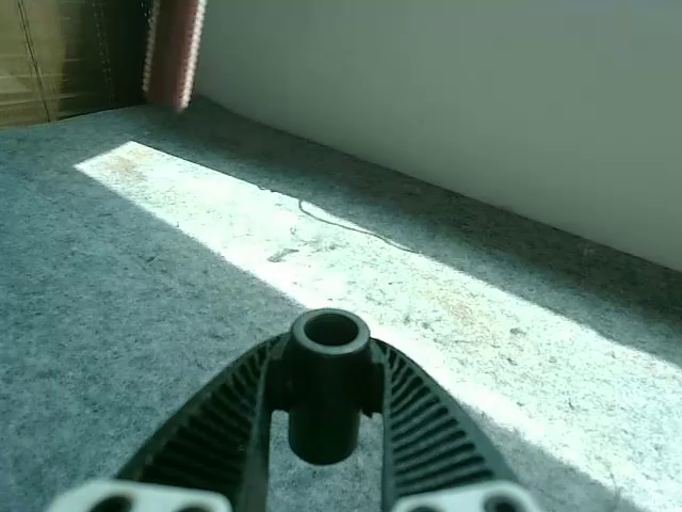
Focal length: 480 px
Prompt: From the camera, how far is the sleeve at (x=325, y=384) in centimeters? Tell me briefly.
Response: I'd estimate 11.0 centimeters.

Prompt: From the camera, how far is the spot at pixel (x=242, y=468) in centimeters? Tell me briefly.
Response: I'd estimate 8.1 centimeters.

Prompt: From the camera, how far is the spot at pixel (x=408, y=259) in centimeters? Tell me briefly.
Response: I'd estimate 39.8 centimeters.

Prompt: From the camera, how far is the spot at pixel (x=167, y=25) in centimeters? Tell me briefly.
Response: I'd estimate 9.3 centimeters.

Prompt: From the camera, how far is the spot at pixel (x=568, y=342) in centimeters? Tell me briefly.
Response: I'd estimate 32.6 centimeters.

Prompt: From the camera, how far is the spot at pixel (x=390, y=108) in centimeters? Tell me briefly.
Response: I'd estimate 52.8 centimeters.

